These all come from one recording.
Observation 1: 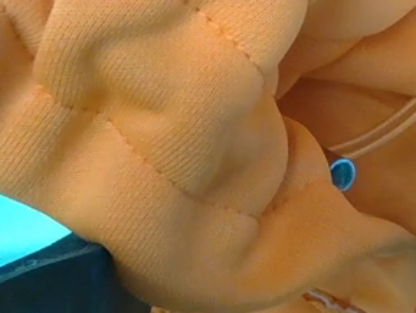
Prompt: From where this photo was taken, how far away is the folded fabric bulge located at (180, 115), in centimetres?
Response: About 11.0 centimeters.

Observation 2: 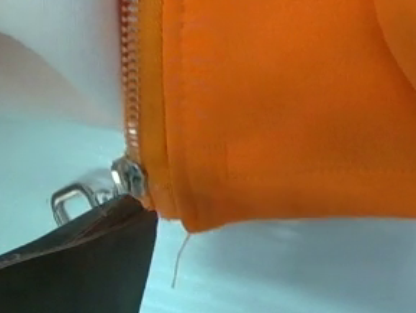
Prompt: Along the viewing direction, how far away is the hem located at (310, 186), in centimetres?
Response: Its depth is about 16.3 centimeters.

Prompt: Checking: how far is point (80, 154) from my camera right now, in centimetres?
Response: It's about 19.8 centimeters away.

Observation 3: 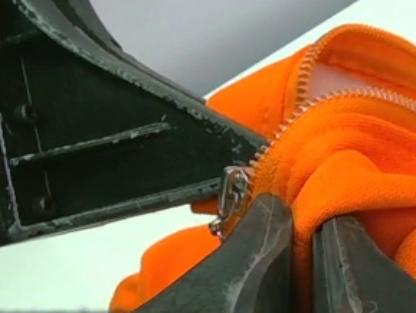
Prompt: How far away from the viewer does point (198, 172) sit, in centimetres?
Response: Roughly 19.5 centimeters.

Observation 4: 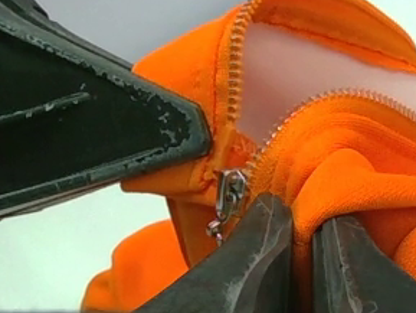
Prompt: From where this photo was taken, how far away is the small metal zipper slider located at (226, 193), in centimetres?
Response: I'd say 16.2 centimeters.

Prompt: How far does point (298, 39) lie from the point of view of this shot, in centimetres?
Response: Point (298, 39) sits about 18.7 centimeters away.

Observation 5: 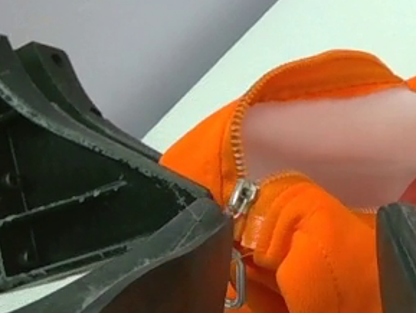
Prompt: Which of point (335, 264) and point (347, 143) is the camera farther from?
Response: It's point (347, 143).

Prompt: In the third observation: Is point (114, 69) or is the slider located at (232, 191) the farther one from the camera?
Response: point (114, 69)

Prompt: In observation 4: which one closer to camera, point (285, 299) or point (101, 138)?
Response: Should be point (285, 299).

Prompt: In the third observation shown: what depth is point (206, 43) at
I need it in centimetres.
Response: The depth is 79.3 centimeters.

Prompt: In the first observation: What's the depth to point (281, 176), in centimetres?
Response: Roughly 13.1 centimeters from the viewpoint.

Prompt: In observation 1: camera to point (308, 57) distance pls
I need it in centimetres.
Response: 16.1 centimeters.

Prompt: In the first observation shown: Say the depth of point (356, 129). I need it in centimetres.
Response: I'd estimate 18.2 centimeters.

